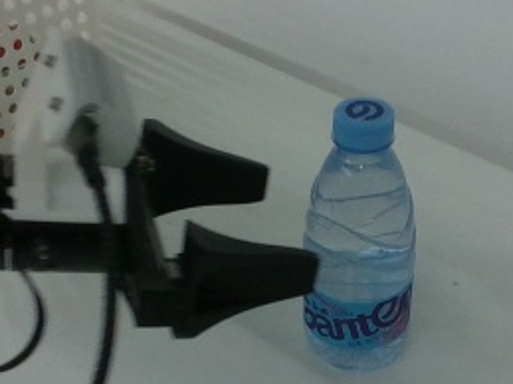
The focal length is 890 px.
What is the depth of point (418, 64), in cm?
75.4
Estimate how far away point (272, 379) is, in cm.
53.3
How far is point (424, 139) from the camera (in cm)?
72.3
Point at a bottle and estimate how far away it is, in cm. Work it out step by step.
Pixel: (361, 218)
Endpoints: (306, 234), (414, 234)
Size in the image = 414 - 306 = 108 px
Physical size ≈ 6.0 cm
Depth = focal length * physical size / size in the image = 890 * 6.0 / 108 = 49.4 cm
